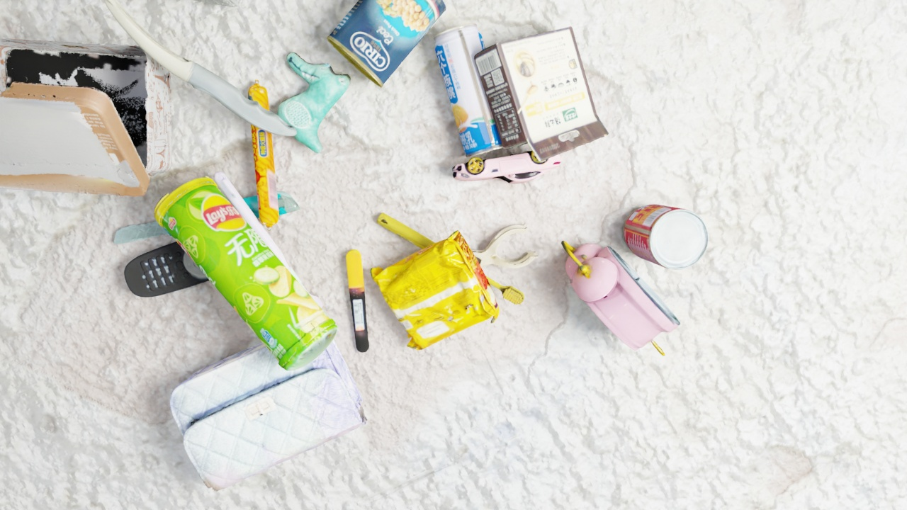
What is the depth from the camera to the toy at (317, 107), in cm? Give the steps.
Edges: (327, 63), (295, 138)
True span across the view ~ 8.9 cm
Span in the image = sqrt((327 - 295)**2 + (138 - 63)**2) = 82 px
Focal length ~ 650 px
Depth = focal length * true span / span in the image = 650 * 8.9 / 82 = 70.5 cm
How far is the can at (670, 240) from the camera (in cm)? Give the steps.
Edges: (624, 236), (707, 236)
True span across the view ~ 9.4 cm
Span in the image = 707 - 624 = 83 px
Depth = focal length * true span / span in the image = 650 * 9.4 / 83 = 73.6 cm
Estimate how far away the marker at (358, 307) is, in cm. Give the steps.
Edges: (353, 249), (362, 352)
True span across the view ~ 12.0 cm
Span in the image = sqrt((362 - 353)**2 + (352 - 249)**2) = 103 px
Depth = focal length * true span / span in the image = 650 * 12.0 / 103 = 75.7 cm
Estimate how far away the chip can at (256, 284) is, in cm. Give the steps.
Edges: (179, 186), (321, 353)
True span across the view ~ 22.8 cm
Span in the image = sqrt((321 - 179)**2 + (353 - 186)**2) = 219 px
Depth = focal length * true span / span in the image = 650 * 22.8 / 219 = 67.7 cm
